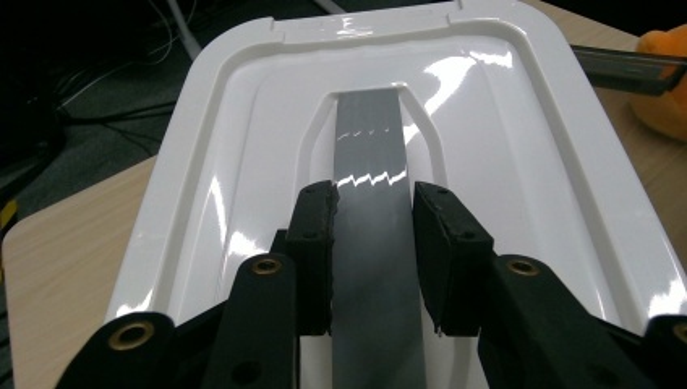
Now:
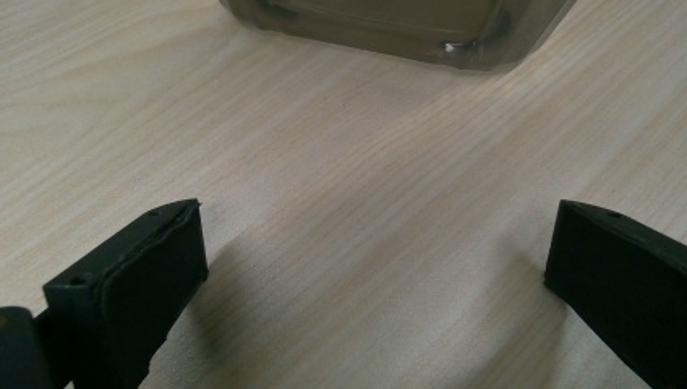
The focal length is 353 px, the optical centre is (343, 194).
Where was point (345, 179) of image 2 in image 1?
out of view
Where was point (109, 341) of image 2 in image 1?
on the gripper
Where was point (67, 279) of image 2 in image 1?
on the gripper
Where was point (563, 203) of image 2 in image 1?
on the gripper
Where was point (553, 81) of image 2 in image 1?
out of view
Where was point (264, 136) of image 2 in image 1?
out of view
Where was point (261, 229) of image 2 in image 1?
out of view
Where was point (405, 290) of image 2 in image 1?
out of view
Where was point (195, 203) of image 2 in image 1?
on the gripper
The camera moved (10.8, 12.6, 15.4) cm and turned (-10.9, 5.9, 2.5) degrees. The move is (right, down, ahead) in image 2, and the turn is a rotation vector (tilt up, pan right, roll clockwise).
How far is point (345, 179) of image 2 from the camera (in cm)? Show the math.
Match in image 1: out of view, so can't triangulate
Estimated depth ≈ 11.1 cm
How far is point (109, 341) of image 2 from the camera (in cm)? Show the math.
Match in image 1: it moves with the camera, so can't triangulate
Estimated depth ≈ 5.5 cm
